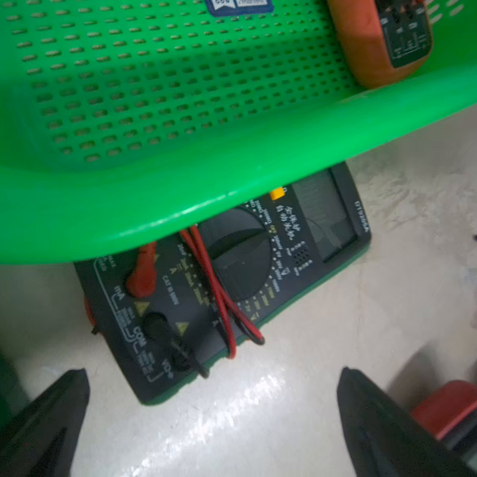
The arm's lateral step to align the jaws with the green basket @ column 53, row 130 is 0.078 meters left.
For the TCP to aim directly at the orange multimeter @ column 382, row 28, the required in-plane correction is 0.113 meters right and 0.121 meters up.
Along the gripper's pointing direction, the orange multimeter @ column 382, row 28 lies ahead of the fingertips by 0.155 meters.
The gripper's remaining advance to be level with the green basket @ column 53, row 130 is 0.075 meters.
